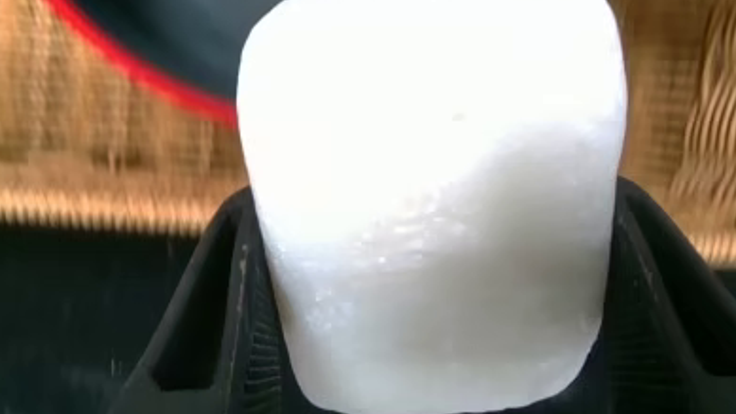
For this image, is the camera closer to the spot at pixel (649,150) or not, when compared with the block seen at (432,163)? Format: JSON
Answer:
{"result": false}
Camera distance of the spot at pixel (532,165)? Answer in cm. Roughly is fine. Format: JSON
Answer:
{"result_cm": 9}
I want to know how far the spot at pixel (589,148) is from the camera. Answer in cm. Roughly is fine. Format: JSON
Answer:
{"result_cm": 9}
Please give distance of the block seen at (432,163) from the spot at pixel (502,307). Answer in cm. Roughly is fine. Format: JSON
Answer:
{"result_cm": 3}
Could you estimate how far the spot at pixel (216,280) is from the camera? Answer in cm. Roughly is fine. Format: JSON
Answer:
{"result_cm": 9}
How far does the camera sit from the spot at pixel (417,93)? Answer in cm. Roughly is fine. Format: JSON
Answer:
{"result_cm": 9}
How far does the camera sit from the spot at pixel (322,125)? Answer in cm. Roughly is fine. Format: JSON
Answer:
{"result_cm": 9}
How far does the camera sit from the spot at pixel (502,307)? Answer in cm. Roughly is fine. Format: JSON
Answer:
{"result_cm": 10}
